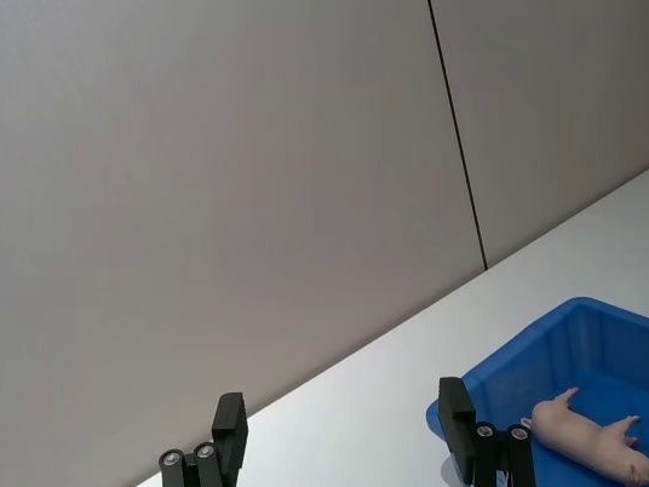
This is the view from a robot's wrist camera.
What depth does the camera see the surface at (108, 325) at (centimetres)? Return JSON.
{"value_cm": 41.5}
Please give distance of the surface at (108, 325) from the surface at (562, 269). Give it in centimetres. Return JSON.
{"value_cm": 48.1}
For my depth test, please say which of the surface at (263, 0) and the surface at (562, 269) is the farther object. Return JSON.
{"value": "surface at (562, 269)"}
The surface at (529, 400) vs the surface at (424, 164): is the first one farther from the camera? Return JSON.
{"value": false}
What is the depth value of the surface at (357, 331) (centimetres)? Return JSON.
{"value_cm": 53.8}
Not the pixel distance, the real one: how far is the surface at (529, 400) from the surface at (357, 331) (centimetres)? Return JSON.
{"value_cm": 20.7}
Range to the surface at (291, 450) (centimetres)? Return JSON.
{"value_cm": 43.2}
